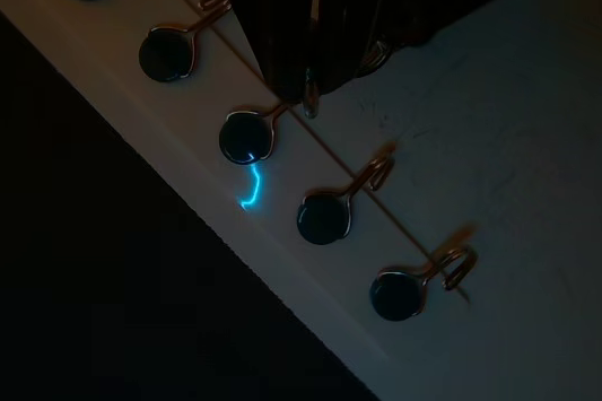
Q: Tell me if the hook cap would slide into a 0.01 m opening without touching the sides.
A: No.
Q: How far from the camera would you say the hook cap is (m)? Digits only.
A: 0.174
